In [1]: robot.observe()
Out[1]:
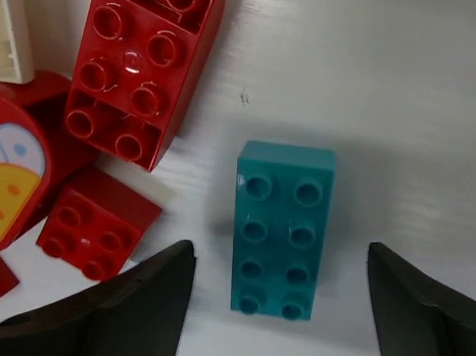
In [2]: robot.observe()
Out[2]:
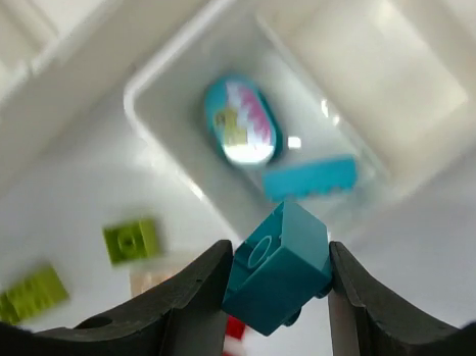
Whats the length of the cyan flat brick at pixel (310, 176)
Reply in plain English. Somewhere around 63 millimeters.
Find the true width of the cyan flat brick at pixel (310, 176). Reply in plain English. It's about 22 millimeters across.
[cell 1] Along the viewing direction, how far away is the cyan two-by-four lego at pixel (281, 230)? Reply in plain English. Looks like 133 millimeters.
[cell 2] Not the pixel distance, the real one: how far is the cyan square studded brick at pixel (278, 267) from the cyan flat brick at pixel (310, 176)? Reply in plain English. Close to 156 millimeters.
